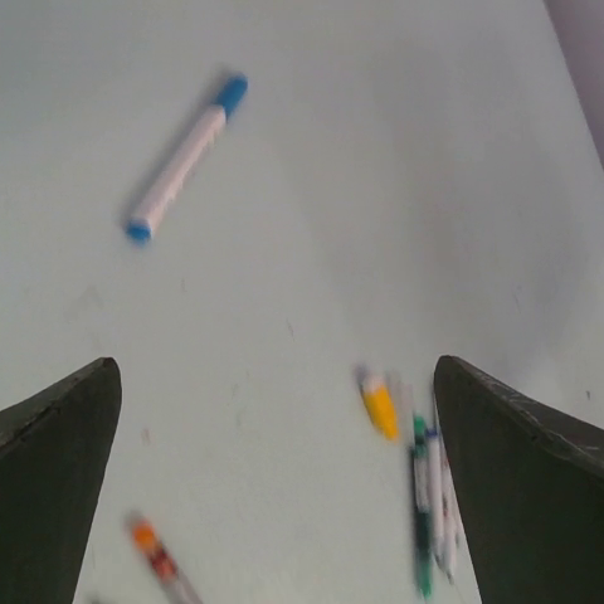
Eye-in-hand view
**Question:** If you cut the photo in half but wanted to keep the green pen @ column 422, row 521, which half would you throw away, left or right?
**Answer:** Left.

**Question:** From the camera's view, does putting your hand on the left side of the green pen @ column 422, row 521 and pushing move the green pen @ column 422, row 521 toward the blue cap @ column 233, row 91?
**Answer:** No.

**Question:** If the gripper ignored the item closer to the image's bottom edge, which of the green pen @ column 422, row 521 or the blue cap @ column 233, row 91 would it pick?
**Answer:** The blue cap.

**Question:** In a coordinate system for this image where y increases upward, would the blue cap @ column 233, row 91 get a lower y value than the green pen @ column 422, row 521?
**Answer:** No.

